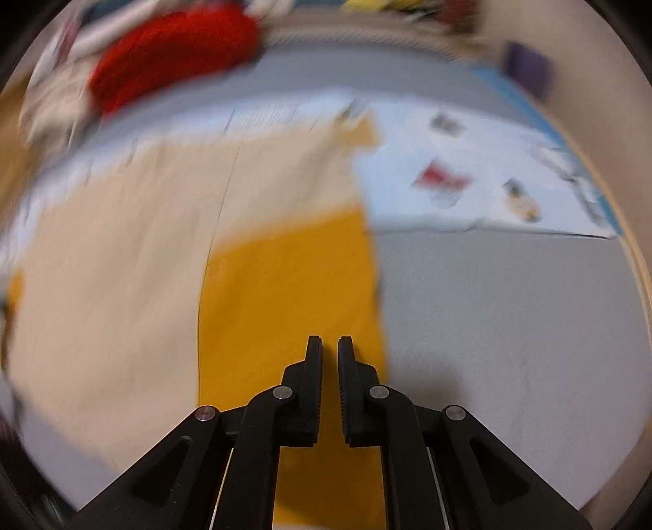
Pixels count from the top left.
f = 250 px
> distance from camera to the spot at (166, 249) (cm)?
approximately 23.0 centimeters
> distance from camera to the spot at (461, 379) (cm)?
approximately 17.6 centimeters
> distance from camera to the spot at (157, 299) (cm)?
approximately 20.6 centimeters
